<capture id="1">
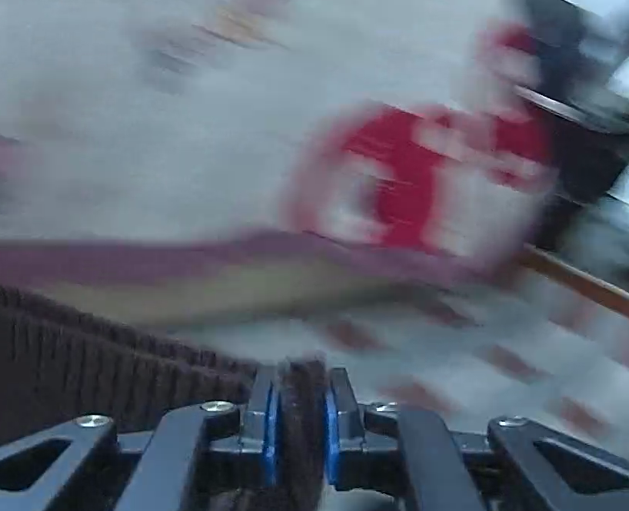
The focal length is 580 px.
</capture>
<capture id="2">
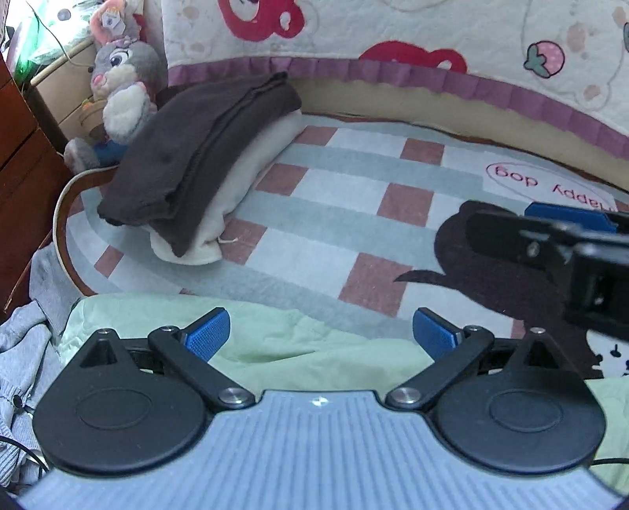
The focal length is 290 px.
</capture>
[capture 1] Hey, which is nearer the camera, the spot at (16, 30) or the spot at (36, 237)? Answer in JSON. {"result": "spot at (16, 30)"}
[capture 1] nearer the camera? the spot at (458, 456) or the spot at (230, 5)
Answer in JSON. {"result": "spot at (458, 456)"}
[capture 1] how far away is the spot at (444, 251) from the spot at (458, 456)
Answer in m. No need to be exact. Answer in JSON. {"result_m": 0.63}
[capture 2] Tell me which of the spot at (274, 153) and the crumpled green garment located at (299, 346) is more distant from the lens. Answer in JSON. {"result": "spot at (274, 153)"}
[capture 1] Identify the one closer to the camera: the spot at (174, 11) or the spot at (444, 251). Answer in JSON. {"result": "spot at (174, 11)"}
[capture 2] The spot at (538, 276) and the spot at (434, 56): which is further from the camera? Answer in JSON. {"result": "spot at (434, 56)"}
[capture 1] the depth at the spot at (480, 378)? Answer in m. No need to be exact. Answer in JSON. {"result_m": 0.70}
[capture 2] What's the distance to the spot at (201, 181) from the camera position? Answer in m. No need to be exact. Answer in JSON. {"result_m": 0.33}
